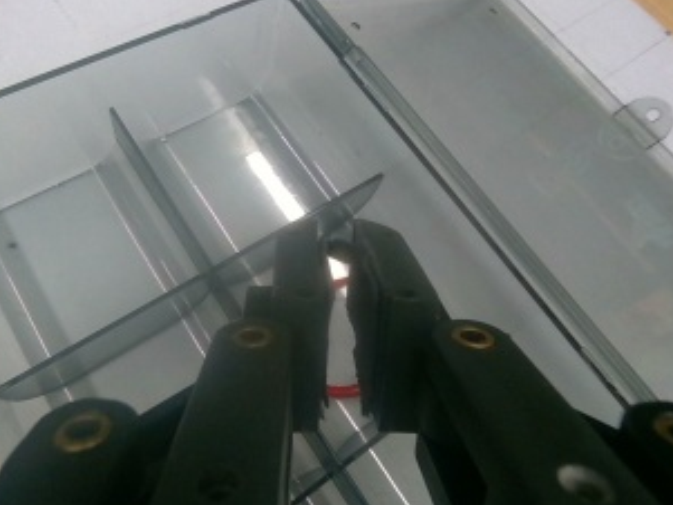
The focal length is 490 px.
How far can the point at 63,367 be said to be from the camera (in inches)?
4.88

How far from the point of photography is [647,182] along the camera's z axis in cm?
20.4

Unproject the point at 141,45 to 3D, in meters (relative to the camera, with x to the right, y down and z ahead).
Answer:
(-0.052, -0.056, 0.126)

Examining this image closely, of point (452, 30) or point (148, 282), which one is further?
point (452, 30)

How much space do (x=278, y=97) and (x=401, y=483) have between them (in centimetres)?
13.6

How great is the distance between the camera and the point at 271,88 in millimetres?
180

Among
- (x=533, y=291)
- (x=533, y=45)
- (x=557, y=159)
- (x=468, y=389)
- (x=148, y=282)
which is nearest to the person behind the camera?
(x=468, y=389)

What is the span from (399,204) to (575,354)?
0.077 metres

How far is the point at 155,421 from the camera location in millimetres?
62

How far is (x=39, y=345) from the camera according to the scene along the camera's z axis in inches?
5.22

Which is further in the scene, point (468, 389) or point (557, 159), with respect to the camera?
point (557, 159)

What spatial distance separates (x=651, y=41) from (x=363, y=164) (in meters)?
0.165

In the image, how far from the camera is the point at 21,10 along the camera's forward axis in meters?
0.172

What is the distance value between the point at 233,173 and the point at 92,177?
0.046m

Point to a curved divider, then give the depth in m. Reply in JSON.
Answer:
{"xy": [159, 309], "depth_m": 0.128}

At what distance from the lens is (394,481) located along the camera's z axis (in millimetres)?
139

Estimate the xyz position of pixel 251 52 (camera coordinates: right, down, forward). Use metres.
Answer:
(-0.028, -0.065, 0.155)

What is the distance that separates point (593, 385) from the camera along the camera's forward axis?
0.545 ft
